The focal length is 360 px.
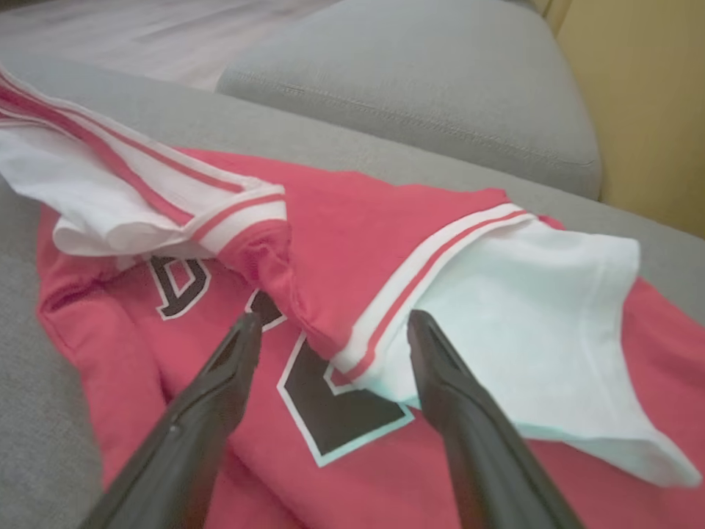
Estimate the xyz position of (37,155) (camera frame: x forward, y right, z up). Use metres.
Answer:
(0.157, -0.144, 0.050)

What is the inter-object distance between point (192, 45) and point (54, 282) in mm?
1757

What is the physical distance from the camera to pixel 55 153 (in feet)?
0.53

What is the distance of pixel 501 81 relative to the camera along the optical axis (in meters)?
0.52

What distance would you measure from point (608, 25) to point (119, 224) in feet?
3.13

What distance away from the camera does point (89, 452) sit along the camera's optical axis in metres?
0.11

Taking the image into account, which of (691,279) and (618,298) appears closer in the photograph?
(618,298)

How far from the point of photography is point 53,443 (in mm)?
105

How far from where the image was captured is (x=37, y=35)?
1.41 meters

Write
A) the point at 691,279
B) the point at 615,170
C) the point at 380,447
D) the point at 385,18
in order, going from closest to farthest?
the point at 380,447, the point at 691,279, the point at 615,170, the point at 385,18

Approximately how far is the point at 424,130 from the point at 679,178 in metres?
0.28

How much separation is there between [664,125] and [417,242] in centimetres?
44.6

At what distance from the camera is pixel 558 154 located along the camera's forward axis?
1.516ft

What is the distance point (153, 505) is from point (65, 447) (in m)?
0.09

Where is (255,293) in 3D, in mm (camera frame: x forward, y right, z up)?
(150, -41, -12)

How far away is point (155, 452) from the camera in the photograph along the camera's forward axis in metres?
0.06

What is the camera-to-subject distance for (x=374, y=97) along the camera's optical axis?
475 mm

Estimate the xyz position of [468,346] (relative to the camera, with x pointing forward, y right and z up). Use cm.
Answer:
(15.0, 4.8, -3.4)

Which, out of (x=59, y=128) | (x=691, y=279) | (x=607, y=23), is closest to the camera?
(x=59, y=128)

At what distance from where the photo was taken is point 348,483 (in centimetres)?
10.1

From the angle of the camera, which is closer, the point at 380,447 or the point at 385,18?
the point at 380,447

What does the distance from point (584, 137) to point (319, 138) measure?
383mm

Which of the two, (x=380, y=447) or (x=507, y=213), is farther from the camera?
(x=507, y=213)
